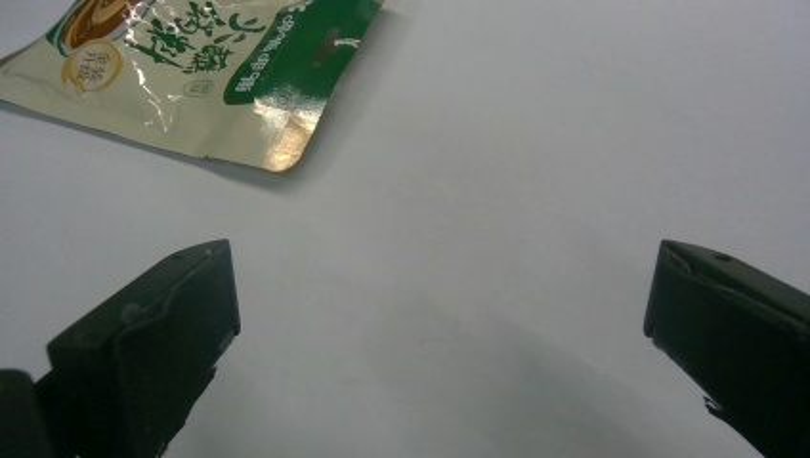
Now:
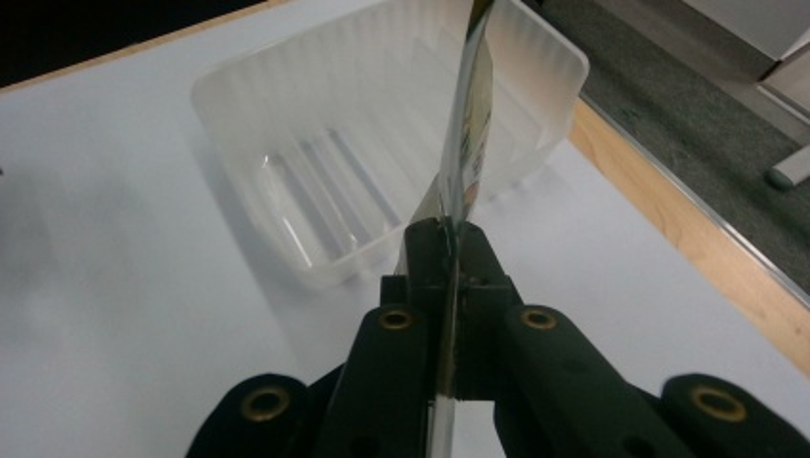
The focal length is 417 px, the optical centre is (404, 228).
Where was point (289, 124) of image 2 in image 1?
out of view
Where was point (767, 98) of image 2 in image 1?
out of view
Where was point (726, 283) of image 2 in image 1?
out of view
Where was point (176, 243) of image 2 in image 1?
out of view
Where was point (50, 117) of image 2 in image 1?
out of view
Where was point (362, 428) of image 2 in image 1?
on the gripper
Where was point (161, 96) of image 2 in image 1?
out of view
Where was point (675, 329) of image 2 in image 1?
out of view
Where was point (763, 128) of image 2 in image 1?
out of view
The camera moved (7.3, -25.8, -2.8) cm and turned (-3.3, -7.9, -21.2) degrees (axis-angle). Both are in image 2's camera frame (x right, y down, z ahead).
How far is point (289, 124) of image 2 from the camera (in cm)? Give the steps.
Match in image 1: out of view, so can't triangulate
Estimated depth ≈ 32.2 cm
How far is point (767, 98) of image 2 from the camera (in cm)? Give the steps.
Match in image 1: out of view, so can't triangulate
Estimated depth ≈ 127.2 cm
